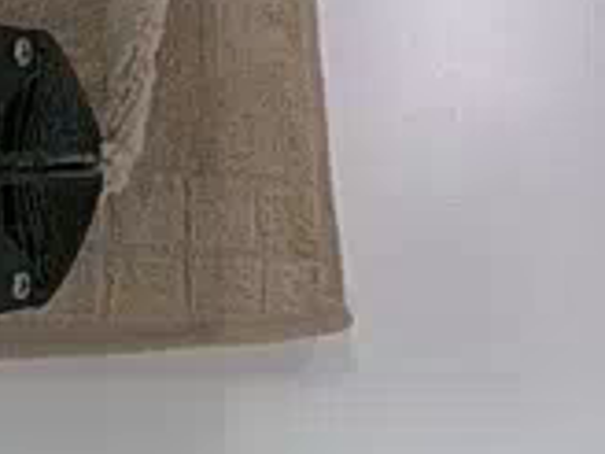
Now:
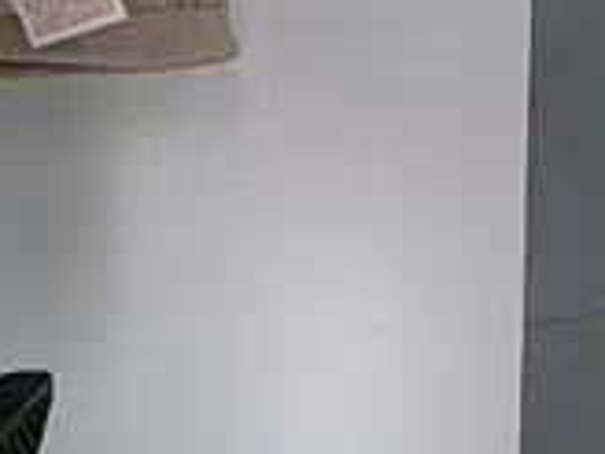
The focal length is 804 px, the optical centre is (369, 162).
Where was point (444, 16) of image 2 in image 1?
[589, 303]
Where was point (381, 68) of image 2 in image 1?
[541, 354]
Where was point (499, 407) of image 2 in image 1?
out of view
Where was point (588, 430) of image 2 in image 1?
out of view
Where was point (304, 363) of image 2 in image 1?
out of view
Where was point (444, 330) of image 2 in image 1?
out of view
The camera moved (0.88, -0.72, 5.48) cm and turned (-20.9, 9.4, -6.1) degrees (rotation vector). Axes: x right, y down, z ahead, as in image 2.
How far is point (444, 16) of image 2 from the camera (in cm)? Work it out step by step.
Same point in image 1: (589, 303)
Lens distortion: small
With the camera's turn undone = (589, 303) rotated by (20.9, -9.4, 6.1) degrees = (451, 22)
Shift in x = 451 − 444 = 7 px, too small to triangulate
Depth ≈ 33.6 cm
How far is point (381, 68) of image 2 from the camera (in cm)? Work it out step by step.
Same point in image 1: (541, 354)
Lens distortion: small
With the camera's turn undone = (541, 354) rotated by (20.9, -9.4, 6.1) degrees = (398, 65)
Shift in x = 398 − 381 = 17 px
Pixels from centre = 398 − 369 = 29 px
Depth = (focal length × move right − pixels from centre × move ahead) ÷ shift = (804 × 0.88 − 29 × 5.48) ÷ 17 = (707.52 − 158.92) ÷ 17 = 548.6 ÷ 17 = 32.3 cm
